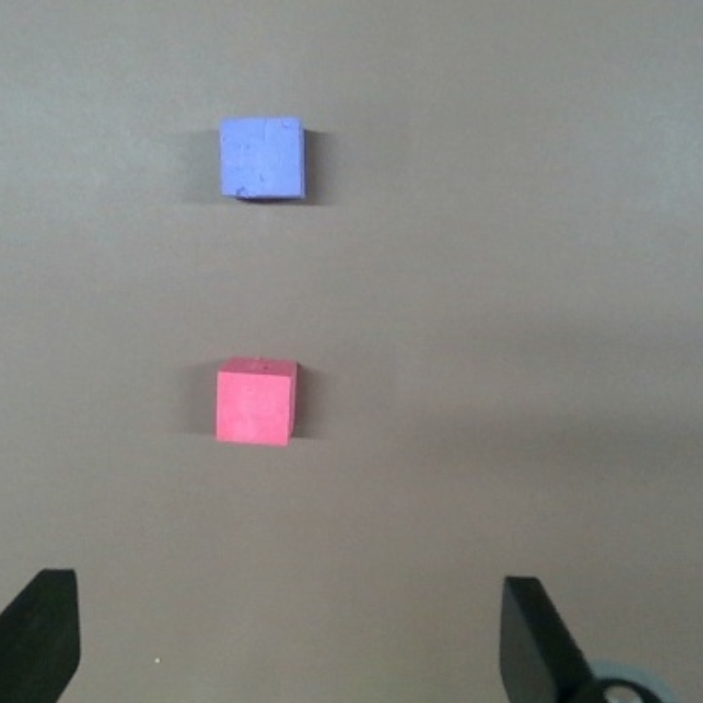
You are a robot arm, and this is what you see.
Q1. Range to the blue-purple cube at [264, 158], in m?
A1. Approximately 0.556 m.

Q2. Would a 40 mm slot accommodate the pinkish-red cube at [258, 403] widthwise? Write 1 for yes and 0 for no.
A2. 0

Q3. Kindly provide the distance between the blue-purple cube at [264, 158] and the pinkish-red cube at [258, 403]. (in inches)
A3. Somewhere around 7.7 in.

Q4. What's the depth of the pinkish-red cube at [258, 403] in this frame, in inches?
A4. Roughly 23.2 in.

